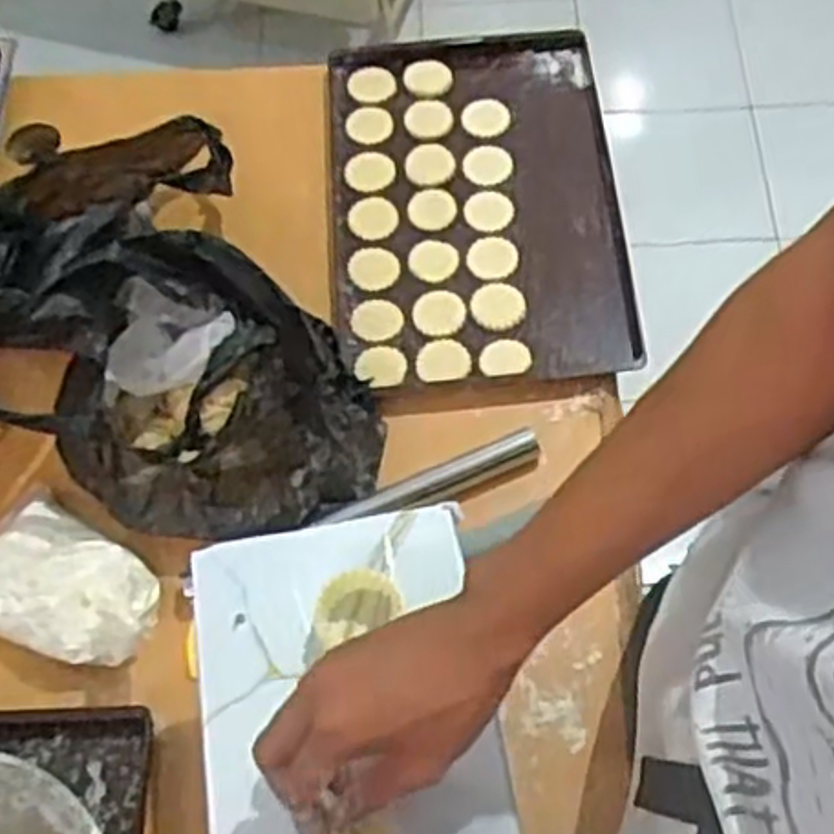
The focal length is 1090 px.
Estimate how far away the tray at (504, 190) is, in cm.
94.2
